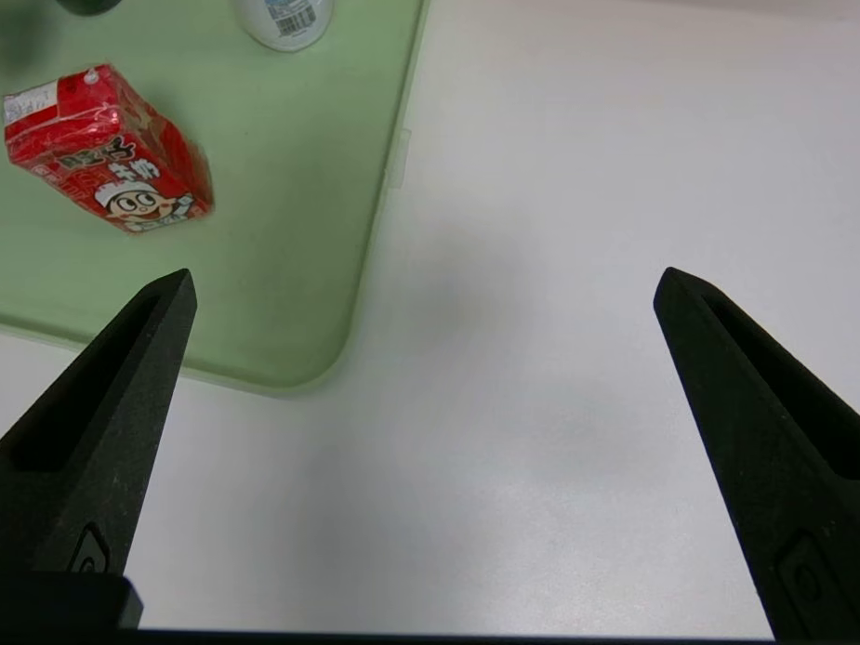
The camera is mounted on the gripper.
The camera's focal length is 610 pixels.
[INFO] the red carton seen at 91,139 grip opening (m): 0.052
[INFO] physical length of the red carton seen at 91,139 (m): 0.086
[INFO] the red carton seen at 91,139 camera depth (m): 0.225
